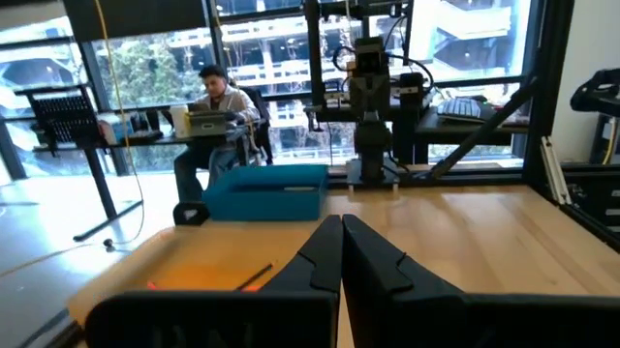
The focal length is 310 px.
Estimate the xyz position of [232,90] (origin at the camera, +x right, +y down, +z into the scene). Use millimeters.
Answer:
(-687, -744, 2667)

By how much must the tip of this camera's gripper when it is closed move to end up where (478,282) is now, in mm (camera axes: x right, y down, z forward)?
(214, 124, 313)

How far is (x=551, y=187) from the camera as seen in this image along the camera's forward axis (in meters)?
0.64

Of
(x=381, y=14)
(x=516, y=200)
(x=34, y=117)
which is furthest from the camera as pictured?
(x=34, y=117)

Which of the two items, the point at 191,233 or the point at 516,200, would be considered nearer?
the point at 191,233

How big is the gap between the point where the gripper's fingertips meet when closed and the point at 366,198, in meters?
0.62

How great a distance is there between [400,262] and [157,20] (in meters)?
3.89

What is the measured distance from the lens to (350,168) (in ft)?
2.78

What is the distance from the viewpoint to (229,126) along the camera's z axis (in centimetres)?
214.3

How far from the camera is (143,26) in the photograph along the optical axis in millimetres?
3238

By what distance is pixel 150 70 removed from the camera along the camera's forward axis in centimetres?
341.8

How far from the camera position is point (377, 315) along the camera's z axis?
0.210 ft

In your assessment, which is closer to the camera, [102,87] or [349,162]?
[349,162]

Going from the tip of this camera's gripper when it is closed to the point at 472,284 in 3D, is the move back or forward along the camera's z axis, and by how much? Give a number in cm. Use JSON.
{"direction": "forward", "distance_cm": 31.0}

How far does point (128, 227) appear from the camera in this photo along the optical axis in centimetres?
265.2

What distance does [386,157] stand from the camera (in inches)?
33.47

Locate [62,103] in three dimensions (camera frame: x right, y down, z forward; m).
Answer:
(-1.679, -0.495, 2.082)

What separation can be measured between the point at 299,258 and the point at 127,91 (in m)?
4.17

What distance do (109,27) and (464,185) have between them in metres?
3.92

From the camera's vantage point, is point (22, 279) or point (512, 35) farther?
point (512, 35)

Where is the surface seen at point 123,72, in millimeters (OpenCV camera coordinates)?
(-2119, -1184, 3481)

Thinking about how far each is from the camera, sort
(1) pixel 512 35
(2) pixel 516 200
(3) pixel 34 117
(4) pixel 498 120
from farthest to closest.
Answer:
(1) pixel 512 35
(3) pixel 34 117
(4) pixel 498 120
(2) pixel 516 200

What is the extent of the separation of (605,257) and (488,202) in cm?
21.5

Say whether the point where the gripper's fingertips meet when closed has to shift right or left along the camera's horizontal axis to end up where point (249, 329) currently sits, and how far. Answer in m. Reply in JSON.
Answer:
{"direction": "left", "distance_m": 0.017}

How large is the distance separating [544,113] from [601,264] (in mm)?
352

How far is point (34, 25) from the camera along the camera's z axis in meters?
3.48

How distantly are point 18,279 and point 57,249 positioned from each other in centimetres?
36.0
